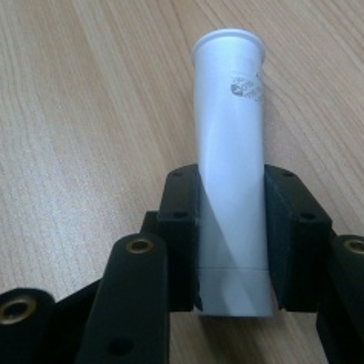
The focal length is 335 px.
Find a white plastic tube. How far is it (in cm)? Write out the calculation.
Position in the image: (229, 157)
Edges: (230, 29), (235, 315)
Size in pixels = √((235 − 230)² + (315 − 29)²) = 286 px
True size ≈ 7.8 cm
Distance from the camera = focal length × true size ÷ size in pixels = 335 × 7.8 ÷ 286 = 9.1 cm
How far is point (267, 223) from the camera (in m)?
0.087
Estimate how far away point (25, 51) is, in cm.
14.0
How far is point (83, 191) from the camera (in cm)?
11.6
